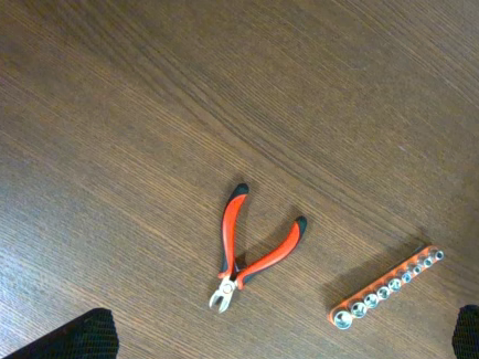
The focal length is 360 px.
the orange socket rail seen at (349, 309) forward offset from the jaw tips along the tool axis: 6.8 inches.
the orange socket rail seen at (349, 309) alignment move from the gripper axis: 2.1 inches to the right / 6.1 inches down.
